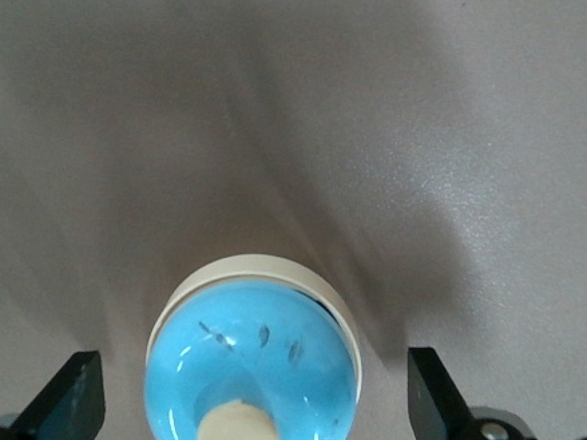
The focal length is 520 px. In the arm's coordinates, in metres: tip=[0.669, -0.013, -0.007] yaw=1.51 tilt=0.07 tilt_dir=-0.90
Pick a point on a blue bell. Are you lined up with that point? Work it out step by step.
Blue bell: pixel (254, 379)
Where the gripper would land: (255, 357)
Error right in the image ≈ 0.005 m
Error up in the image ≈ 0.016 m (as if seen from straight overhead; perspective puts the point's pixel below the landing spot)
Image right, in the arm's axes = (cos(yaw), sin(yaw)) = (cos(1.51), sin(1.51)) = (0.061, 0.998)
Image up, in the arm's axes = (-sin(yaw), cos(yaw)) = (-0.998, 0.061)
Move = error right × image right + error up × image up = 0.005 × (0.061, 0.998) + 0.016 × (-0.998, 0.061) = (-0.016, 0.006) m
Target = tip + move = (0.669, -0.013) + (-0.016, 0.006) = (0.653, -0.007) m
Distance to move = √((-0.016)² + 0.006²) = 0.017 m
Lined up (within 0.02 m)? 0.017 < 0.02, so yes
